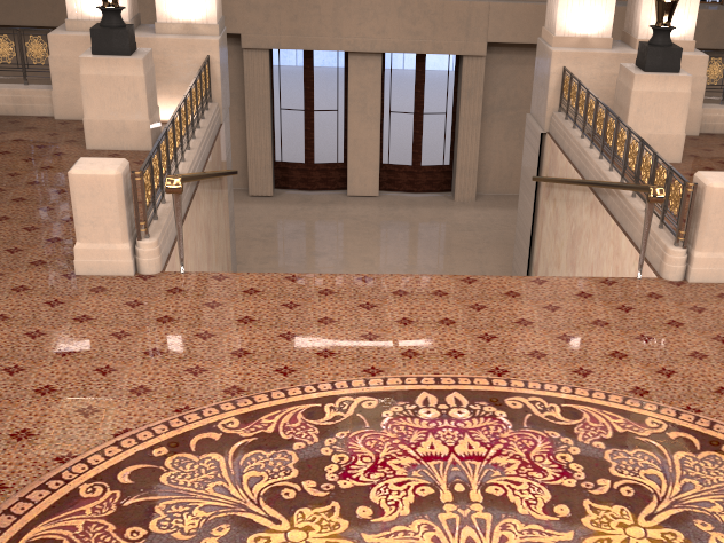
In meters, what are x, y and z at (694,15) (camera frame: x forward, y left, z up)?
(12.69, -4.07, 3.10)

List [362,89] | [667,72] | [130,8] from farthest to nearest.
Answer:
[362,89], [130,8], [667,72]

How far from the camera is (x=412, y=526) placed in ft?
16.3

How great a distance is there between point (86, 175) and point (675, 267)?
463cm

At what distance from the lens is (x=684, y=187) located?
807 cm

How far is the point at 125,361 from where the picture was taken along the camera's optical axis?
664 centimetres

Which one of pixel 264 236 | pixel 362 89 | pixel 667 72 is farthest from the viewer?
pixel 362 89

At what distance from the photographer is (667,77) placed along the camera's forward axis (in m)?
11.3

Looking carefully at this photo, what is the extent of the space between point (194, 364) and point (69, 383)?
2.55 feet

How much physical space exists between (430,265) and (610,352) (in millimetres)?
10020

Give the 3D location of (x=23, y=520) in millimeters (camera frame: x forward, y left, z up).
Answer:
(4977, 1677, -1232)

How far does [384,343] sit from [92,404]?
1999 mm

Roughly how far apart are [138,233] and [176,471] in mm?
3010

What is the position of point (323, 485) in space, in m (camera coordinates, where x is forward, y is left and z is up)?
(5.31, 0.21, -1.13)

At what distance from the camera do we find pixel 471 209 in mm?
19774

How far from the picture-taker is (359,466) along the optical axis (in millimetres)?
5482

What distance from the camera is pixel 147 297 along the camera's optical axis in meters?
7.64

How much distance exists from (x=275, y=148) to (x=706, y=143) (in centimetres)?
975

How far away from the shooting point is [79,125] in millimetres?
12431

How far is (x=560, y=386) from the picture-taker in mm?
6422

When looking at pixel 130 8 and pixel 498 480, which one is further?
pixel 130 8

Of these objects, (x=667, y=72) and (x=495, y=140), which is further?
(x=495, y=140)

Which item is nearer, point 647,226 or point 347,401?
point 347,401
